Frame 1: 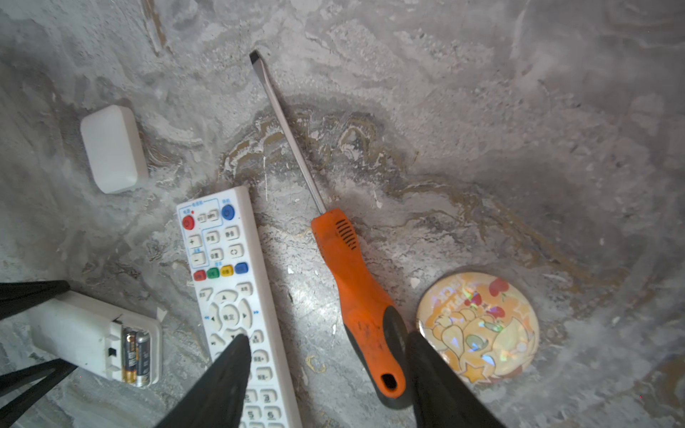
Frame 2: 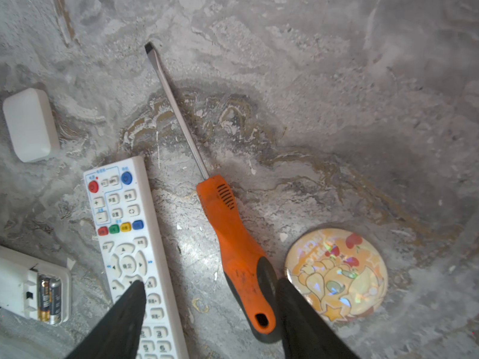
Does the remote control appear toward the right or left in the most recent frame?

left

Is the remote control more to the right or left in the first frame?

left

